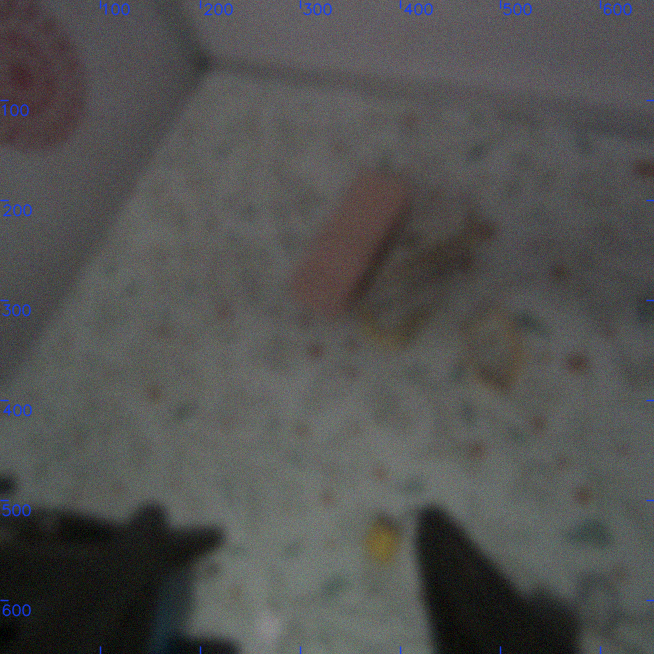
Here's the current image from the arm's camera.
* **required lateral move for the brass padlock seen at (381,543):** Right
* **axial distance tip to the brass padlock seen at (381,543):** 14 cm
